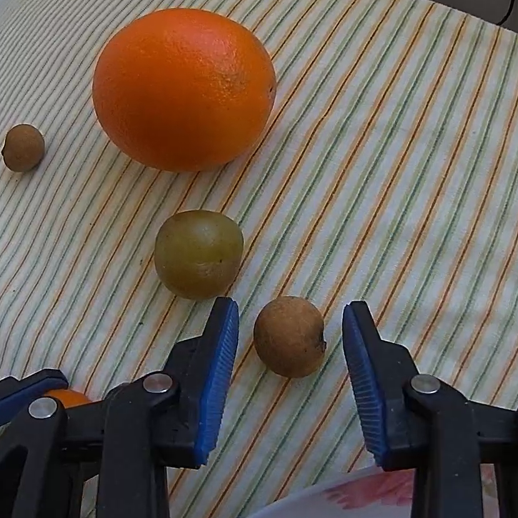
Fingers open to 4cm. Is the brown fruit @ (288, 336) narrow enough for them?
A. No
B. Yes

B. Yes

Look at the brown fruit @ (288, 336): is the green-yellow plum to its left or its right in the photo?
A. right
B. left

B. left

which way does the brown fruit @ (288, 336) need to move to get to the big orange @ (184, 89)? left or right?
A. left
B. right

A. left

